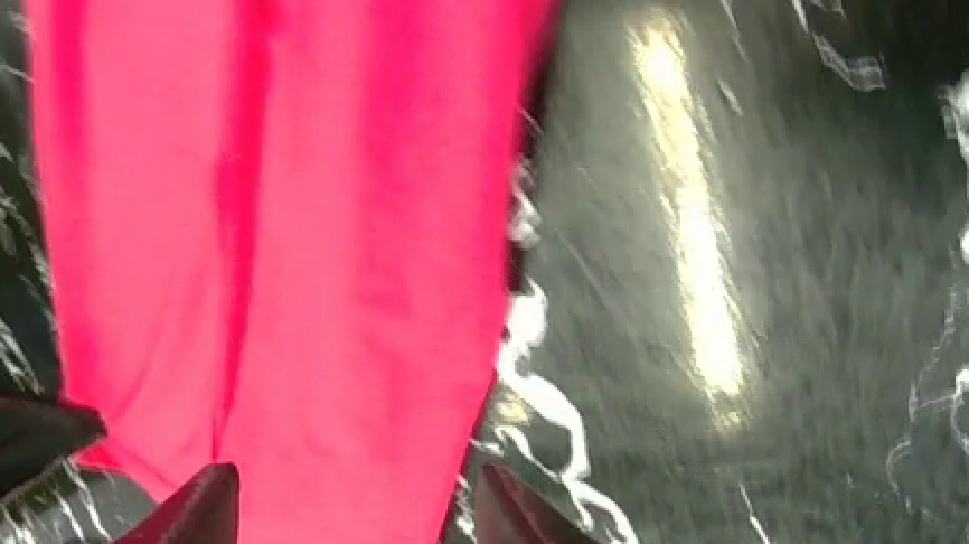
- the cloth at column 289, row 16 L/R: left
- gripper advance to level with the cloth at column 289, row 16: 0.154 m
